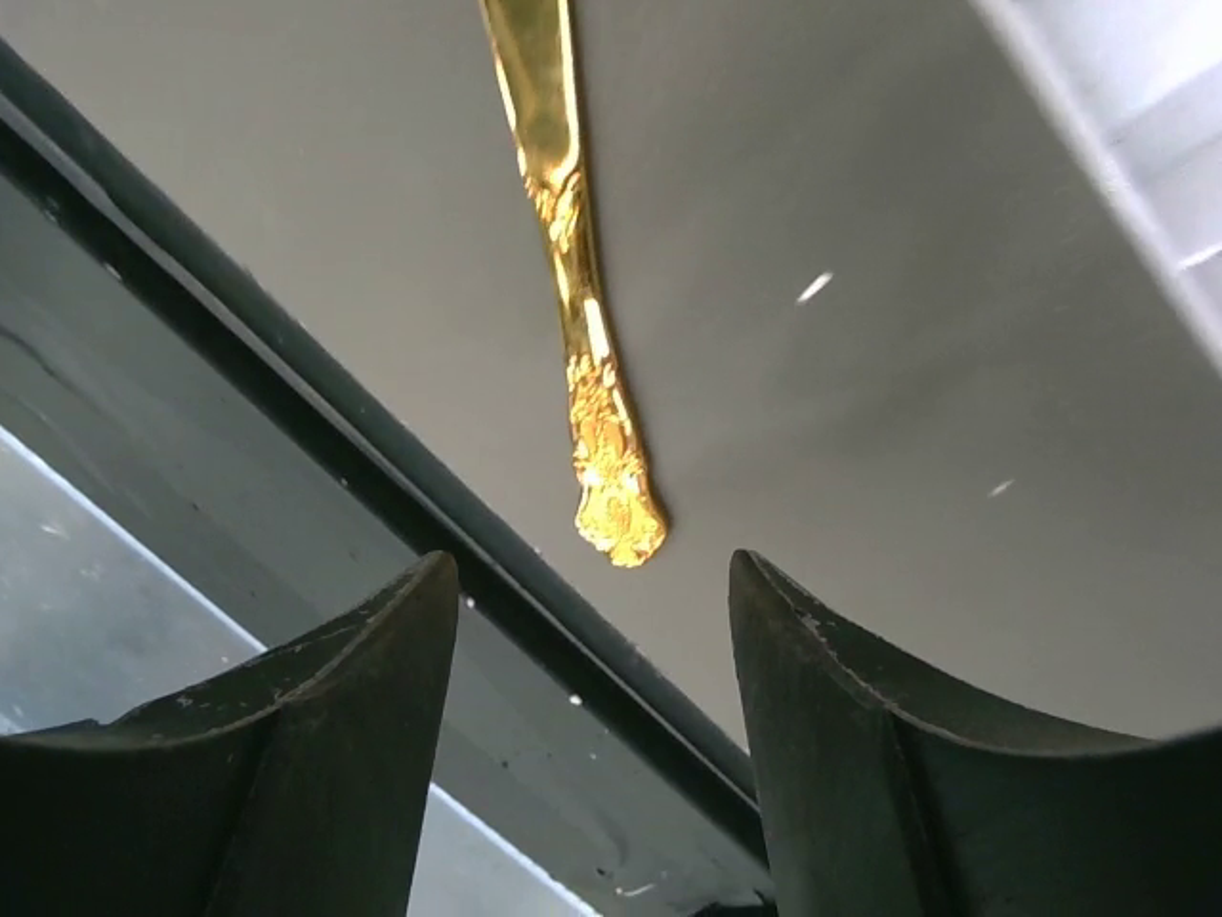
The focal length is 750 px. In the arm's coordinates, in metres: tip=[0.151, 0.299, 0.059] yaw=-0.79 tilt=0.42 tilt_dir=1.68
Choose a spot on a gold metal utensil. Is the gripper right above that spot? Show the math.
Gold metal utensil: pixel (621, 520)
Where the gripper would land: (660, 436)
Offset right in the image ≈ -0.009 m
Offset up in the image ≈ -0.029 m
Image right, in the arm's axes = (cos(yaw), sin(yaw)) = (cos(-0.79), sin(-0.79)) = (0.704, -0.710)
Image up, in the arm's axes = (-sin(yaw), cos(yaw)) = (0.710, 0.704)
Move = offset right * image right + offset up * image up = -0.009 * (0.704, -0.710) + (-0.029) * (0.710, 0.704) = (-0.027, -0.014) m
Target = tip + move = (0.151, 0.299) + (-0.027, -0.014) = (0.124, 0.285) m
Length of the move = sqrt((-0.027)^2 + (-0.014)^2) = 0.030 m
Lined up (within 0.02 m)? 0.030 >= 0.02, so no
